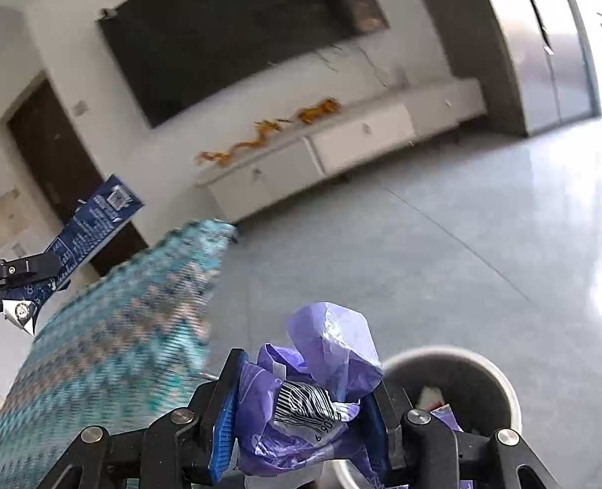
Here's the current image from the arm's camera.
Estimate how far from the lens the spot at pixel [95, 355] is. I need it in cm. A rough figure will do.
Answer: ~36 cm
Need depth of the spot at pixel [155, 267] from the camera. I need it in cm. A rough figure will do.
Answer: ~54 cm
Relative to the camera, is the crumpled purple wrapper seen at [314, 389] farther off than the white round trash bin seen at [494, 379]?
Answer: No
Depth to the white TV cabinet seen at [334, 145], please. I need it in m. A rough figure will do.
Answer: ~1.59 m
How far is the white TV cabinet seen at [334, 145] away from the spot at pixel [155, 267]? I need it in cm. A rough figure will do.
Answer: ~128 cm
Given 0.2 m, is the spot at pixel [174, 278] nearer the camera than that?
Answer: No
